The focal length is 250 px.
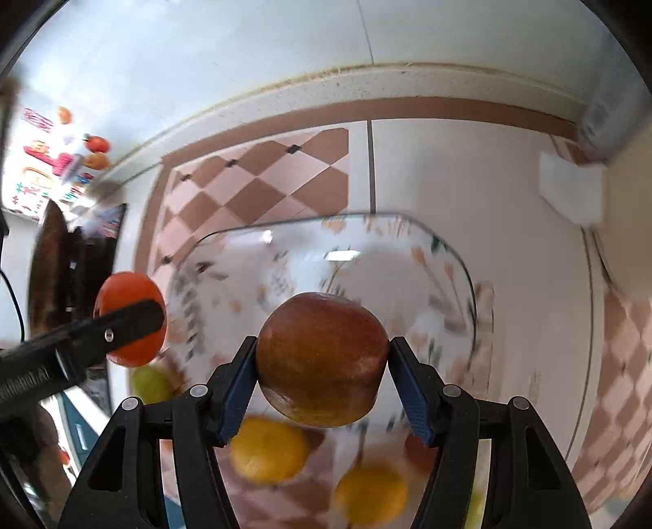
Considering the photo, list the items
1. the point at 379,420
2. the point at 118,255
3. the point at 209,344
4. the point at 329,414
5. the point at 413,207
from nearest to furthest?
1. the point at 329,414
2. the point at 379,420
3. the point at 413,207
4. the point at 209,344
5. the point at 118,255

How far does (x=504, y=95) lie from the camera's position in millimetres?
173

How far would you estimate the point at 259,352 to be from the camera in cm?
9.6

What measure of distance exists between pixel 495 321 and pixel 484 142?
0.17 m

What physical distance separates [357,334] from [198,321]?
0.20 metres

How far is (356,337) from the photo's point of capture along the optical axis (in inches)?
3.45

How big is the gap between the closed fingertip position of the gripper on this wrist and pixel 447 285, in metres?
0.10

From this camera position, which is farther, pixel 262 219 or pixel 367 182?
pixel 262 219

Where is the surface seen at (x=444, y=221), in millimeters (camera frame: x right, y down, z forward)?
(99, -45, 187)

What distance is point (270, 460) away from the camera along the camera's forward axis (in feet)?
0.45

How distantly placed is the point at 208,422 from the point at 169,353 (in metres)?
0.24

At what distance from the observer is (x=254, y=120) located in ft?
0.88

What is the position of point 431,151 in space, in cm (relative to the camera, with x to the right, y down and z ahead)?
(10.0, -11.8, 20.1)

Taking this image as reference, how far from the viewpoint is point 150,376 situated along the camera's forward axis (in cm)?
21.2

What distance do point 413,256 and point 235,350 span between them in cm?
17.1

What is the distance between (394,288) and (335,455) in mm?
151

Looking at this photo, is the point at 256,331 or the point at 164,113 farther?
the point at 164,113

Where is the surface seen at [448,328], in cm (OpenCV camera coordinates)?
(8.7, 3.7, 15.8)

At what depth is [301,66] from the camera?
19.7cm

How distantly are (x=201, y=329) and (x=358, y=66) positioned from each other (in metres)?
0.32

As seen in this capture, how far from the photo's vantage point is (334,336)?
8.7cm

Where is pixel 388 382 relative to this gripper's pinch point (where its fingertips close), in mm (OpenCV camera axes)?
(48, 45, 48)

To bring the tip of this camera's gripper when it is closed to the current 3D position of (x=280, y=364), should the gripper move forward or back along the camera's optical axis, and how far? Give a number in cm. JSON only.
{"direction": "back", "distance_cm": 4.1}

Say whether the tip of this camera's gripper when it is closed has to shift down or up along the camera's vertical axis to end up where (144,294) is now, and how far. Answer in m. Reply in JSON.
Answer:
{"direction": "up", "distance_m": 0.026}

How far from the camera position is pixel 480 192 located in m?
0.18

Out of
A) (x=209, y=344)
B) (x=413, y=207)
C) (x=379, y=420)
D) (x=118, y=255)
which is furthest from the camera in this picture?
(x=118, y=255)
